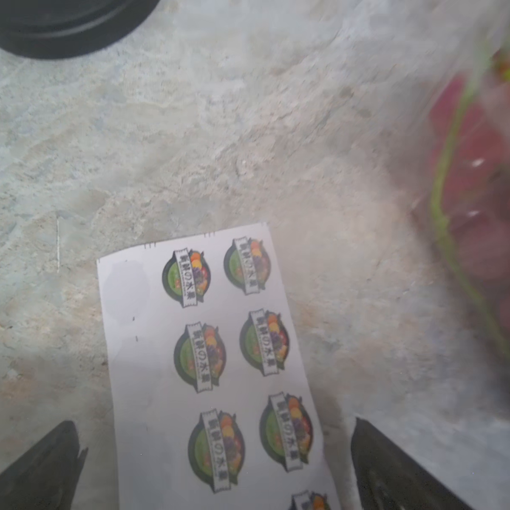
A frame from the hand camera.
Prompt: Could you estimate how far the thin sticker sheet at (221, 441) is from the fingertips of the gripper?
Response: approximately 0.009 m

